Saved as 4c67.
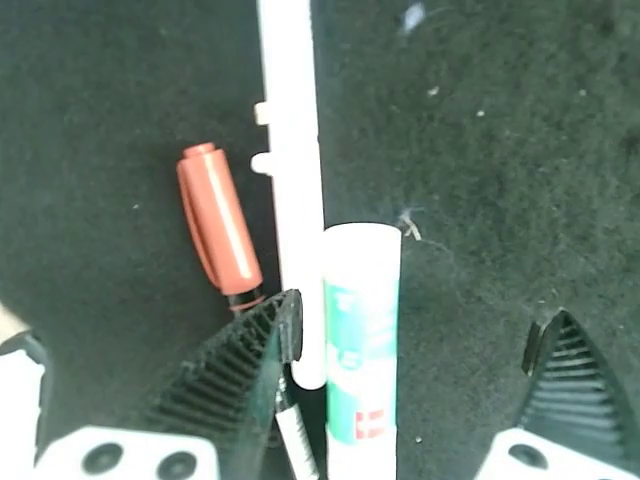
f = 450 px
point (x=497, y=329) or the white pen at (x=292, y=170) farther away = Point (x=497, y=329)
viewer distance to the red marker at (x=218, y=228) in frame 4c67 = 14.4 centimeters
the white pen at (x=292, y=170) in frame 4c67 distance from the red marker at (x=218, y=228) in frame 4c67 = 3.2 centimeters
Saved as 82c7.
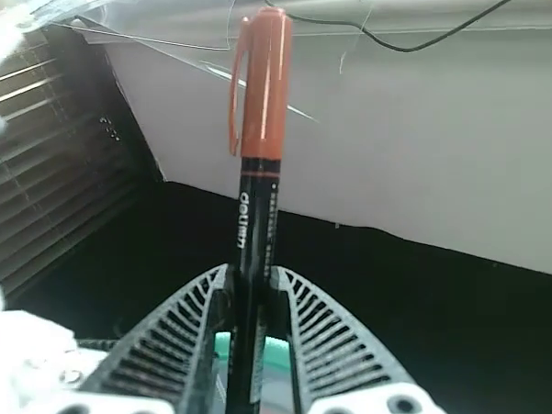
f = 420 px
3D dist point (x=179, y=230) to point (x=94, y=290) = 11.6 centimeters
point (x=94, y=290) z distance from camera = 46.8 centimeters
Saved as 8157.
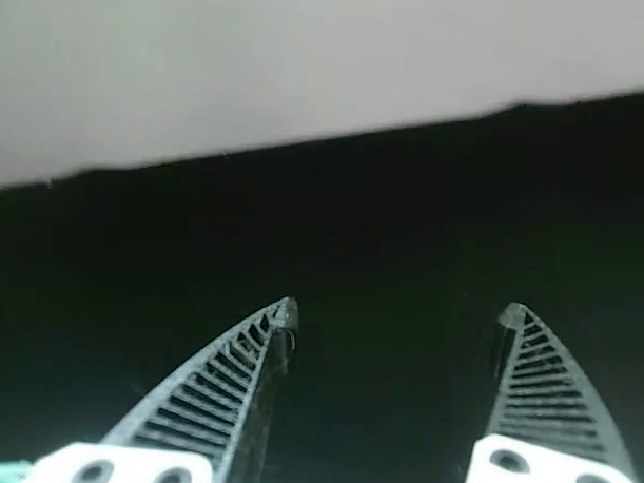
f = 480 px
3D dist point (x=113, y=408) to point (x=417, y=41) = 33.0 centimeters
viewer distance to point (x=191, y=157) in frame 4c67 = 14.1 centimeters
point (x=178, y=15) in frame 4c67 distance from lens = 14.1 centimeters
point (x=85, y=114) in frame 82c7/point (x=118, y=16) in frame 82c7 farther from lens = Point (x=85, y=114) in frame 82c7
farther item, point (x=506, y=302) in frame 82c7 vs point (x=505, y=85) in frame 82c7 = Point (x=506, y=302) in frame 82c7
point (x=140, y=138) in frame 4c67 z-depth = 14.9 centimeters
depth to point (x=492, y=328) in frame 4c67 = 15.5 centimeters
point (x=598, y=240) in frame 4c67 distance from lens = 14.6 centimeters
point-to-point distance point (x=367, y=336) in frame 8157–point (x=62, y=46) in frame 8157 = 27.5 centimeters
